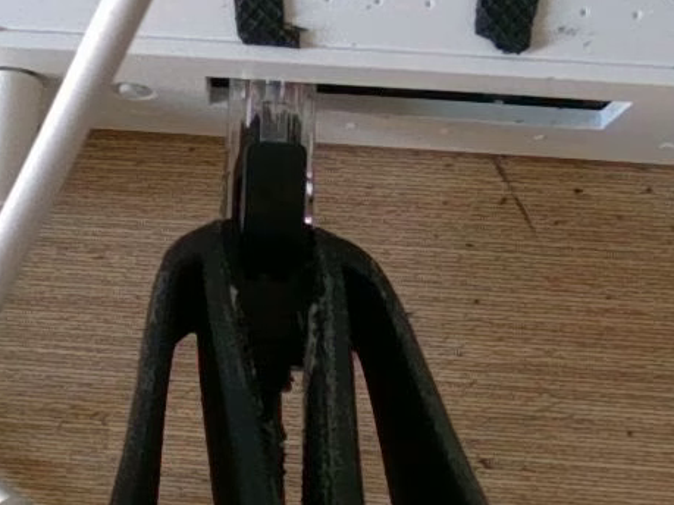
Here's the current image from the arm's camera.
the spot at (x=486, y=38) distance to camera = 13.9 centimeters.
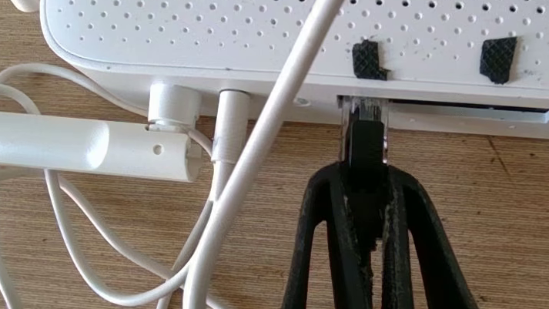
the spot at (x=536, y=118) distance to camera = 13.9 centimeters.
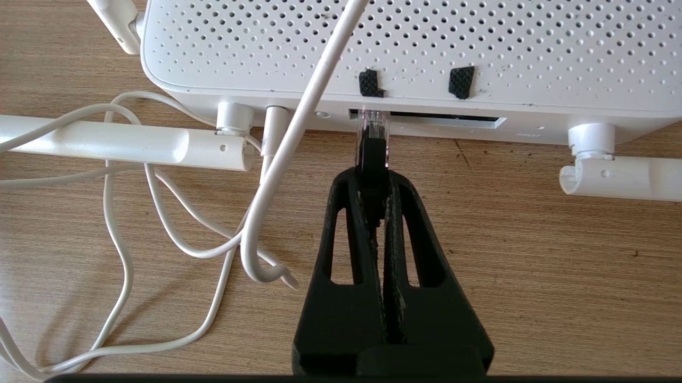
the desk at (x=533, y=256) distance to camera = 14.4 centimeters.
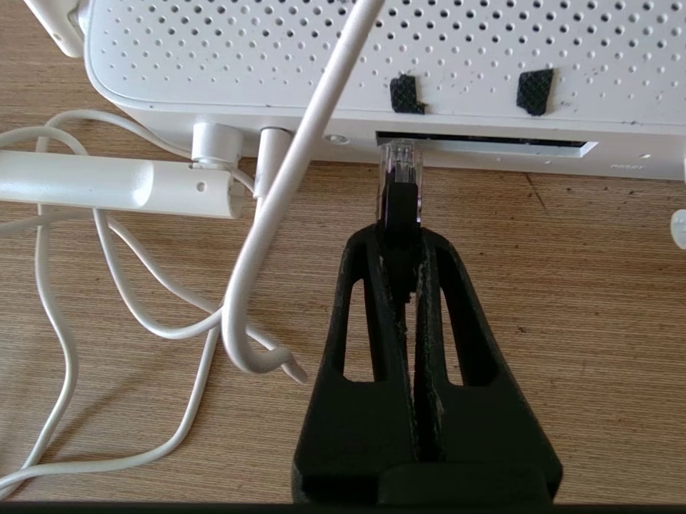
the router at (x=471, y=65) distance to camera = 12.3 centimeters.
